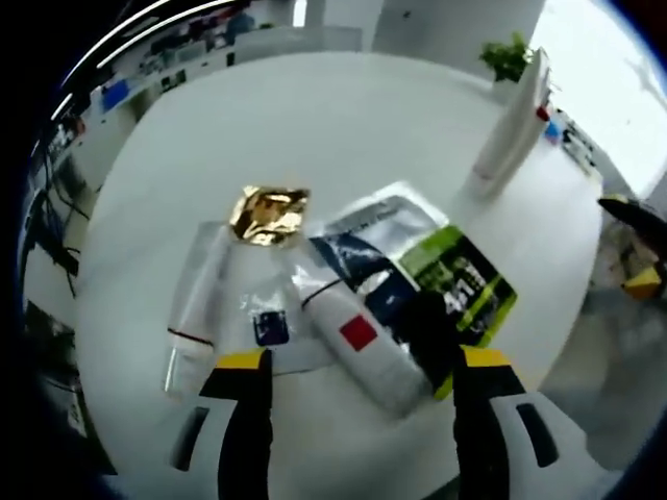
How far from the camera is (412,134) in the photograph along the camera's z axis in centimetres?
27.2

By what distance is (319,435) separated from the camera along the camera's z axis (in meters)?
0.101

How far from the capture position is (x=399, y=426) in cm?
10.8

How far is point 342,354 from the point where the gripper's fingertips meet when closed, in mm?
14

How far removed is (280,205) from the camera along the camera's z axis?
0.181 metres

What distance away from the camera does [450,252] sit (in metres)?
0.172

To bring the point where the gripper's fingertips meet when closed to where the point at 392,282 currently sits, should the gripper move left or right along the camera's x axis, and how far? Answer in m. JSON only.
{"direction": "right", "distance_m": 0.030}

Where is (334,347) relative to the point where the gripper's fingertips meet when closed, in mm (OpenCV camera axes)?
(-8, -1, -11)

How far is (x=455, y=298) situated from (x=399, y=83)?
0.542m

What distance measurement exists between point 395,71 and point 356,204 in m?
0.642

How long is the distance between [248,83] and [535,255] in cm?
65.1

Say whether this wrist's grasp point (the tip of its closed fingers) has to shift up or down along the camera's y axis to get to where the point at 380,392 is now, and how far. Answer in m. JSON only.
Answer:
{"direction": "down", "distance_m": 0.022}

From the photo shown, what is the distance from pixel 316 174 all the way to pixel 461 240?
15.1cm

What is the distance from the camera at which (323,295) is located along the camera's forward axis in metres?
0.118

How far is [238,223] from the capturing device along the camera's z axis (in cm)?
16.7

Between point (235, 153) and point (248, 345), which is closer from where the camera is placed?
point (248, 345)

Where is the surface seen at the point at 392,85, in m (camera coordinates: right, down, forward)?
(0.092, -0.401, 0.401)

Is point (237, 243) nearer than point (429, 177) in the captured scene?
Yes

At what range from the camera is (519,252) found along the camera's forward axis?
18.9cm

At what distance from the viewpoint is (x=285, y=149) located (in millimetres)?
225

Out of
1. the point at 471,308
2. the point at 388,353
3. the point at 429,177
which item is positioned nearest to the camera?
the point at 388,353

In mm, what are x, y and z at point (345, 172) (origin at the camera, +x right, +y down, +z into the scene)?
(-8, -85, 212)

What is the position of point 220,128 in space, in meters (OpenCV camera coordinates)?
(-0.202, -0.194, 0.250)

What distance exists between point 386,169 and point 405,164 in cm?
2.9

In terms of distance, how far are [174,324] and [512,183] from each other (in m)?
0.408

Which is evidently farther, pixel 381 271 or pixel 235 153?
pixel 235 153

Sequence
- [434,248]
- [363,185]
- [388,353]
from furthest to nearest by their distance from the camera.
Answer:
[363,185] → [434,248] → [388,353]
